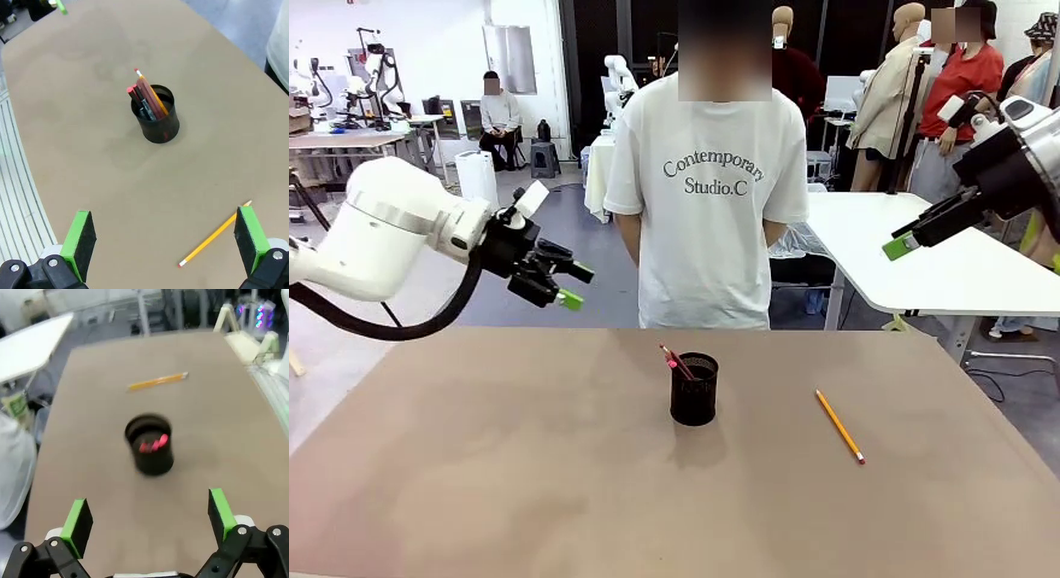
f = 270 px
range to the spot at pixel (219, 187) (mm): 498
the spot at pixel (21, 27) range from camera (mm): 2451
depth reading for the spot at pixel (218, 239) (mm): 459
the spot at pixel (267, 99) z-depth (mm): 551
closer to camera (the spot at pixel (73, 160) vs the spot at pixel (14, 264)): spot at pixel (14, 264)
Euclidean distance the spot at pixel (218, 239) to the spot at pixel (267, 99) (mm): 325
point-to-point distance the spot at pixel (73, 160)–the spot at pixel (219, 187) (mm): 324
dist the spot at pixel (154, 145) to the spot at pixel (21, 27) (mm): 2631
